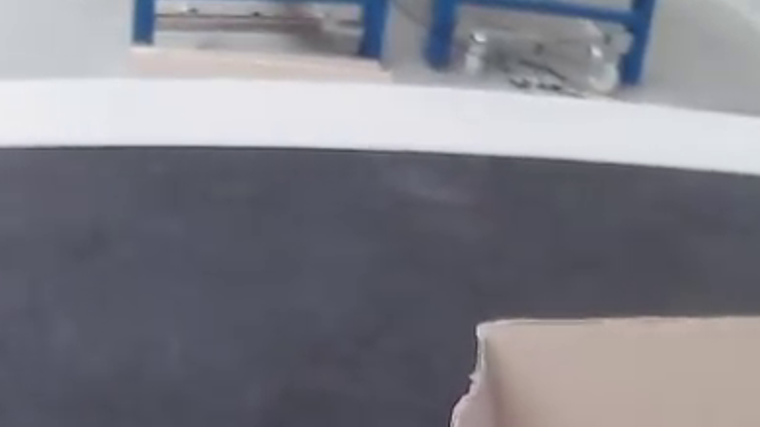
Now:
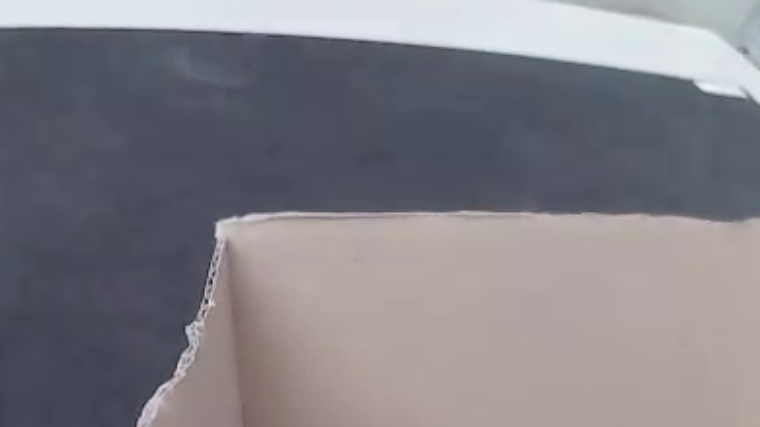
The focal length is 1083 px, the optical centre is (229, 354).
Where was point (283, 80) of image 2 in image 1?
[505, 201]
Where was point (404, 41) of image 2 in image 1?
[608, 162]
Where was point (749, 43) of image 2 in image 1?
out of view
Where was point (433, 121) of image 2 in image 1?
[635, 237]
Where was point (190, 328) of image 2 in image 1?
[436, 420]
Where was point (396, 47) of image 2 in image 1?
[601, 167]
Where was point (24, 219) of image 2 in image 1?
[290, 324]
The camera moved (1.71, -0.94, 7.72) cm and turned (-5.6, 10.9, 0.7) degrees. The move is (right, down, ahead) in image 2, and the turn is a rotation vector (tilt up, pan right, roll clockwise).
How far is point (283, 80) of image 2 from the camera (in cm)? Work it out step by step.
Match in image 1: (505, 201)
Lens distortion: too large to triangulate
Estimated depth ≈ 64.0 cm
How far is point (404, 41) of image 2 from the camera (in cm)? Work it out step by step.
Match in image 1: (608, 162)
Lens distortion: too large to triangulate
Estimated depth ≈ 73.1 cm
